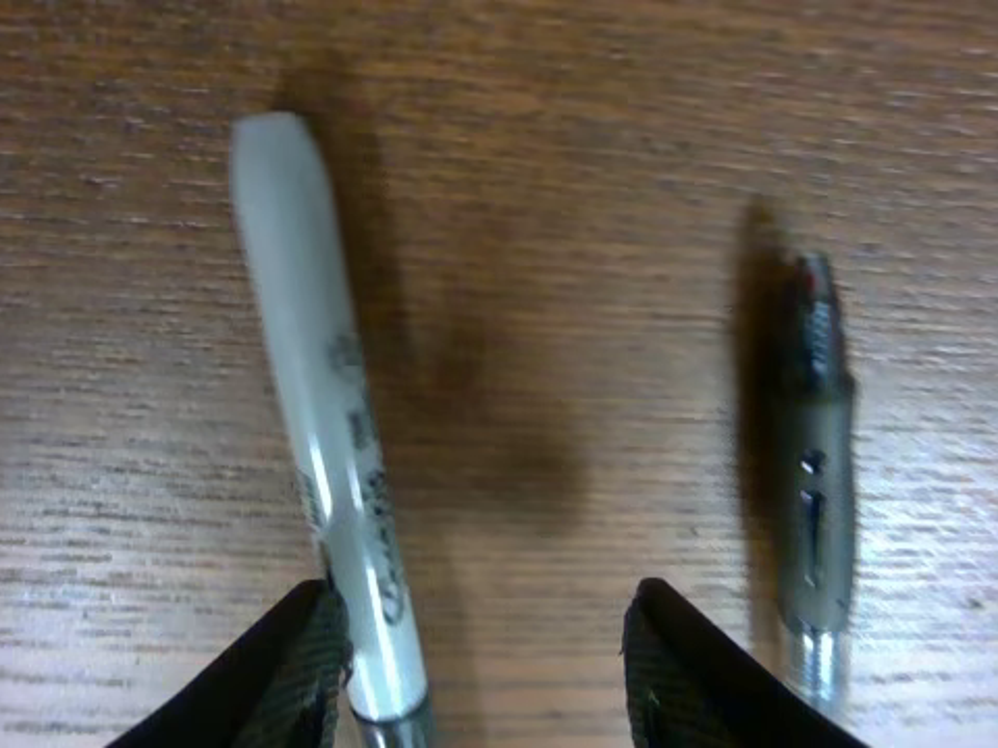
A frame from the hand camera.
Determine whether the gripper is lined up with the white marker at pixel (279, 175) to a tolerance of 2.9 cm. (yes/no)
no
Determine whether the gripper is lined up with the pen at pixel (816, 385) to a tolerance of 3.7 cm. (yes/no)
no
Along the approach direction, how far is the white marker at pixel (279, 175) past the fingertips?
0.9 cm
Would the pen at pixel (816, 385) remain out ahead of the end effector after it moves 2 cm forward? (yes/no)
no
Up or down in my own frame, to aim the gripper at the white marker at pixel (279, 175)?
up
